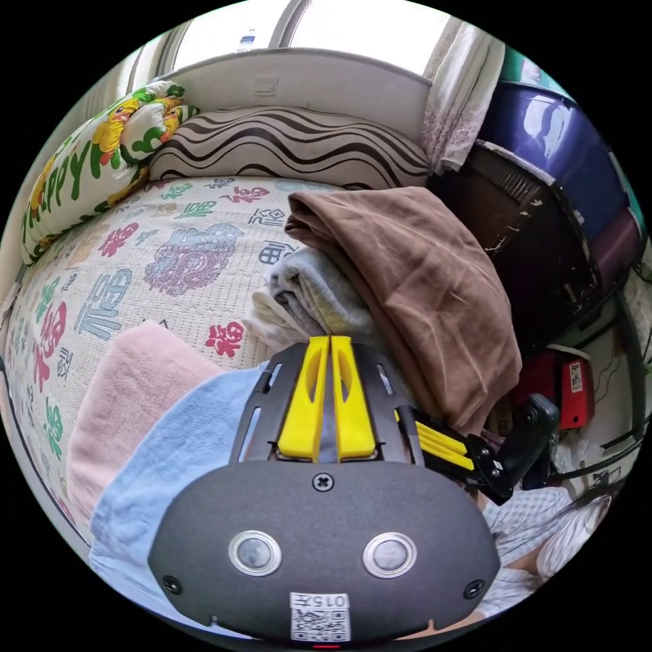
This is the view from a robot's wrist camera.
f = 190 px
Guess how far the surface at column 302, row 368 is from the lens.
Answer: approximately 9.6 cm
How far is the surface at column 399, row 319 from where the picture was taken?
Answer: approximately 16.2 cm
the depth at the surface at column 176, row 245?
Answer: approximately 27.9 cm
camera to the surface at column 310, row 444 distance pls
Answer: approximately 6.2 cm
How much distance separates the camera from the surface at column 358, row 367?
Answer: approximately 9.5 cm
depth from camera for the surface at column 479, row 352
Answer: approximately 18.7 cm
